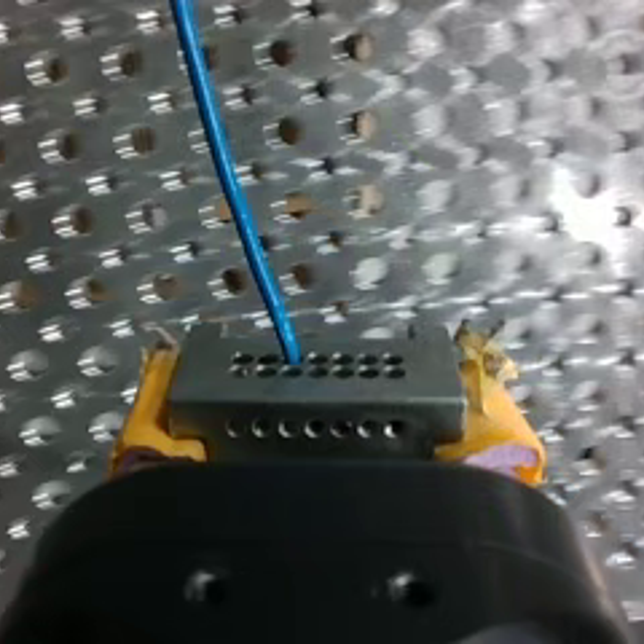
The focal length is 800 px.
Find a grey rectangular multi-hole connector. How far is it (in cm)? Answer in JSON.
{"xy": [366, 403], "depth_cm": 11.6}
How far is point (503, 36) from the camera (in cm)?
21.3
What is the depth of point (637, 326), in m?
0.23
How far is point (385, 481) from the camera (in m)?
0.09
